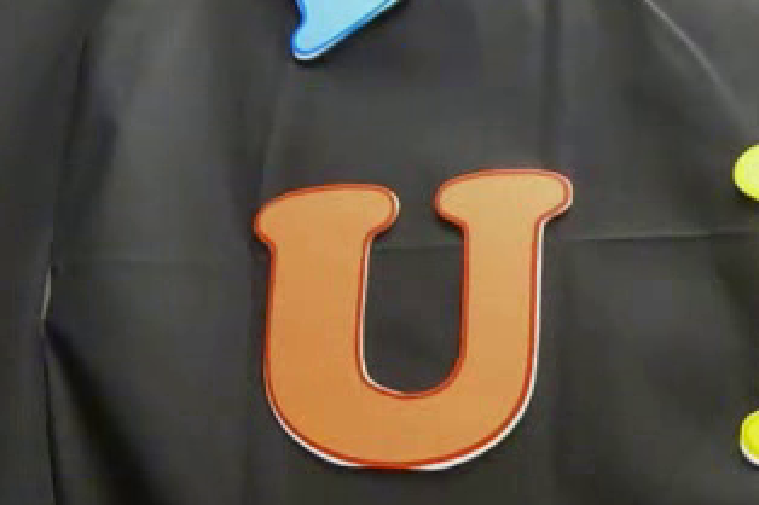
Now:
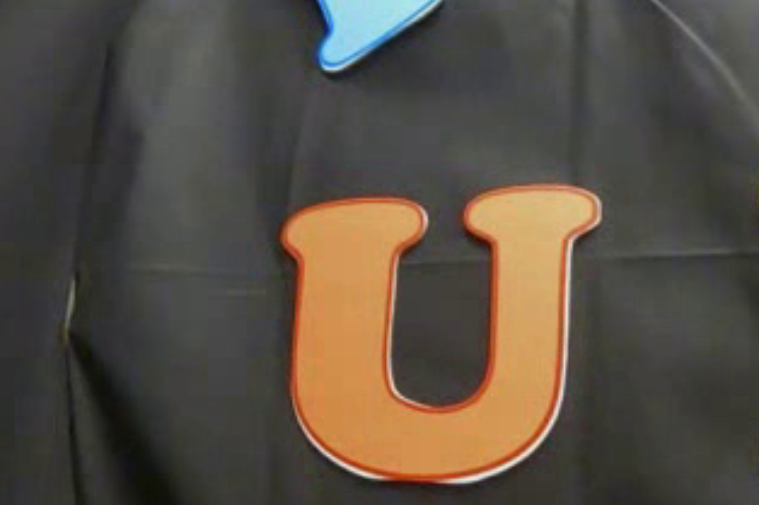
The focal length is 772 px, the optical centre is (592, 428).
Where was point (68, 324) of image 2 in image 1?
[44, 316]
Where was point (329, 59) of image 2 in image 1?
[302, 47]
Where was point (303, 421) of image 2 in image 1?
[277, 409]
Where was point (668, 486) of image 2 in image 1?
[642, 471]
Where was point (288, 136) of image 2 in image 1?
[261, 125]
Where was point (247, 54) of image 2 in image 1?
[221, 44]
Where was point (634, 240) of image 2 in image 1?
[606, 222]
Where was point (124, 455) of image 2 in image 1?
[101, 446]
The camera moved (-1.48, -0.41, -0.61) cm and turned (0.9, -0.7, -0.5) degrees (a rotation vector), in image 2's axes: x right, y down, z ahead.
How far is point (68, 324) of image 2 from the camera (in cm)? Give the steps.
Same point in image 1: (44, 316)
Lens distortion: too large to triangulate
Depth by eye ≈ 67.5 cm
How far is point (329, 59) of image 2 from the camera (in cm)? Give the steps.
Same point in image 1: (302, 47)
Lens distortion: too large to triangulate
Depth by eye ≈ 75.0 cm
